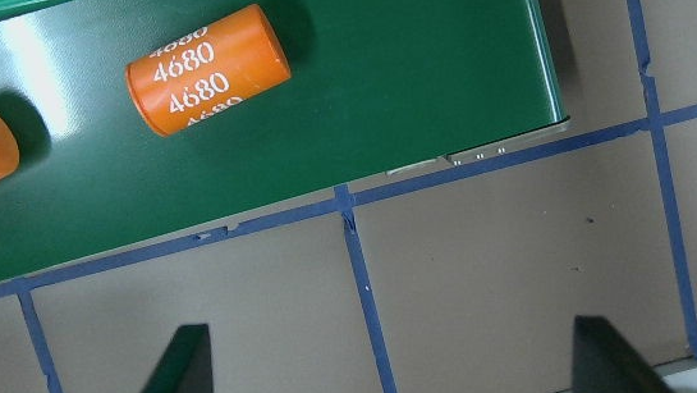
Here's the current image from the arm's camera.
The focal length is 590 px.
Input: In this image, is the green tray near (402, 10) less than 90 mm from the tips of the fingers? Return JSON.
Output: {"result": false}
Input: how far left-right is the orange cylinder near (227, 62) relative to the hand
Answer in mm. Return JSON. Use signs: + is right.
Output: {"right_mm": -76}
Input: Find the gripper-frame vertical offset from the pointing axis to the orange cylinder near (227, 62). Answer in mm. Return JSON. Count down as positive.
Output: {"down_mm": -70}
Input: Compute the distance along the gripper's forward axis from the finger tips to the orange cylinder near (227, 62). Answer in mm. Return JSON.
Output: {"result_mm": 170}
